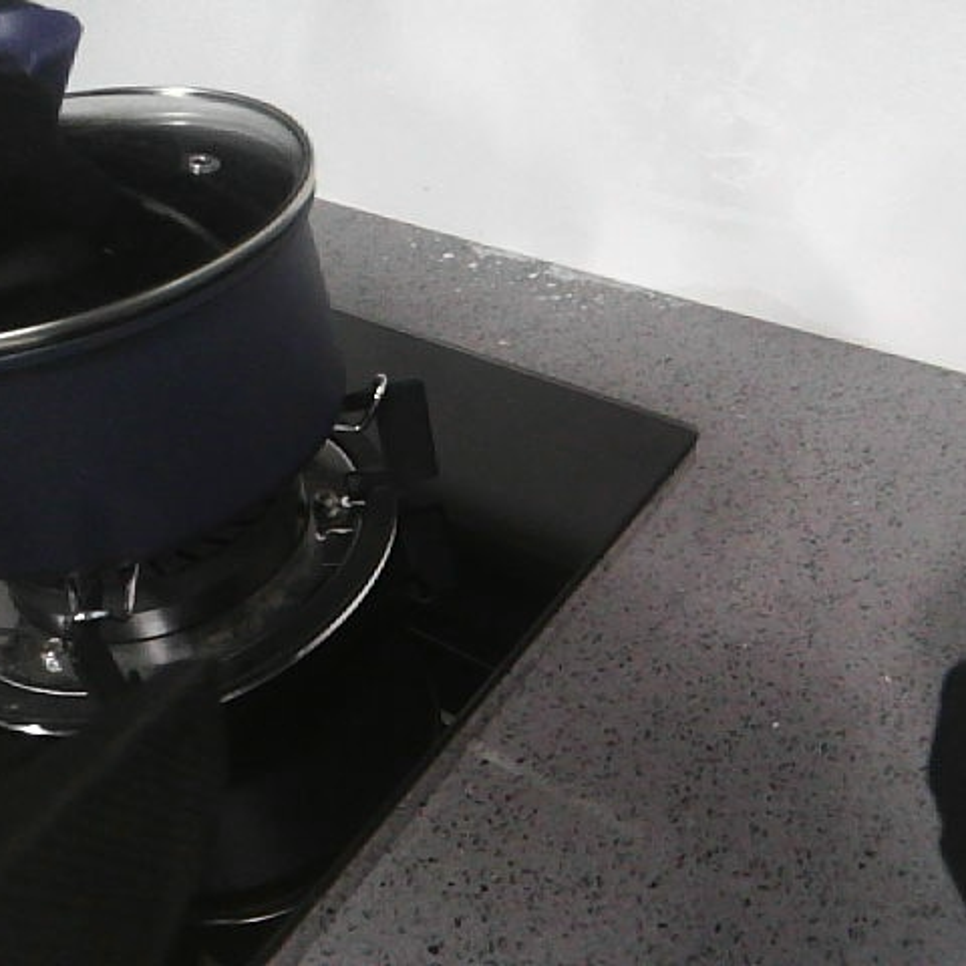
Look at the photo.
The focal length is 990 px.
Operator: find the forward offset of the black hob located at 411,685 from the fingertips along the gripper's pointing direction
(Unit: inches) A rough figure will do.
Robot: roughly 7 inches
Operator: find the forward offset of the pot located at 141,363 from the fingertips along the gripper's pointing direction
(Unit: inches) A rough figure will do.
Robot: roughly 6 inches
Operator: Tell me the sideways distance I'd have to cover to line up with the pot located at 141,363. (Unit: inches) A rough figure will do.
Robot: left 5 inches
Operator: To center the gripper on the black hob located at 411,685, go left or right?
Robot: left
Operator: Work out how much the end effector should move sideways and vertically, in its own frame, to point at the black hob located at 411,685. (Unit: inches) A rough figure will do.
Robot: left 2 inches / down 5 inches
